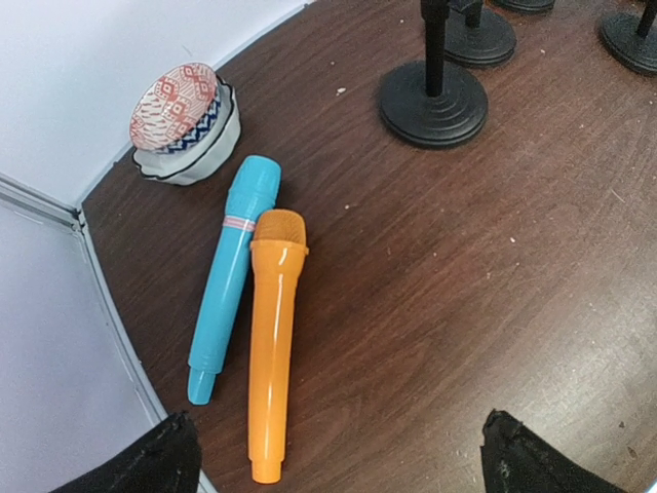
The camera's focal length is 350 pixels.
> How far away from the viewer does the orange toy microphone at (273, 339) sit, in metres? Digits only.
0.266
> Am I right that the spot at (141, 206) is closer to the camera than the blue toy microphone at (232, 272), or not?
No.
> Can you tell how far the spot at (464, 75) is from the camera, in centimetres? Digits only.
30.8
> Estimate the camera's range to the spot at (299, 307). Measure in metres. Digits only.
0.302
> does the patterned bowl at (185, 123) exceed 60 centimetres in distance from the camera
No.
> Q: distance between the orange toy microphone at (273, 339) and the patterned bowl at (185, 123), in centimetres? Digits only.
23.6
